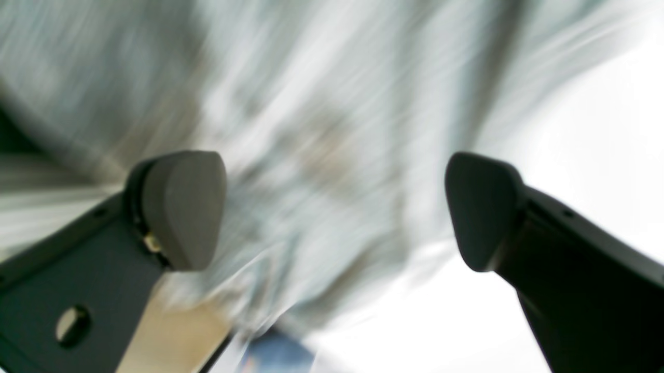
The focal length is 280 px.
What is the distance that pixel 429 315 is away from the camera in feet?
0.80

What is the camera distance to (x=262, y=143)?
242mm

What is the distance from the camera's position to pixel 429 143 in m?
0.23

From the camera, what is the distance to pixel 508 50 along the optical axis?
0.716 ft

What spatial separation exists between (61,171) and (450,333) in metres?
0.39

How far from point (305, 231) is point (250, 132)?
97 millimetres

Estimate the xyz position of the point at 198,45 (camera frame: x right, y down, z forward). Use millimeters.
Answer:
(-113, -120, 240)

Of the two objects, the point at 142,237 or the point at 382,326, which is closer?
the point at 142,237

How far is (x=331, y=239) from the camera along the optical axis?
9.57 inches

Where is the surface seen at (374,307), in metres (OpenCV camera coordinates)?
(0.036, 0.105, 0.246)

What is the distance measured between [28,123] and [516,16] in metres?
0.43

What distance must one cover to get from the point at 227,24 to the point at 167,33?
0.06 meters

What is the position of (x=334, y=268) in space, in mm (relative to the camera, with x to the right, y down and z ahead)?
(1, 70, 245)

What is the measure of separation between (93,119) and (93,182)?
0.06 meters

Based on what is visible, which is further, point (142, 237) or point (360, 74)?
point (360, 74)

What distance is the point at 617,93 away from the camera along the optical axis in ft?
0.71

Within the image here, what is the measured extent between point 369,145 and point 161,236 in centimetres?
18.8

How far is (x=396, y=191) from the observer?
0.774 feet

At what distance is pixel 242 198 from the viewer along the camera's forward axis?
0.25 metres

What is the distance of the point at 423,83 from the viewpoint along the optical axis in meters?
0.23
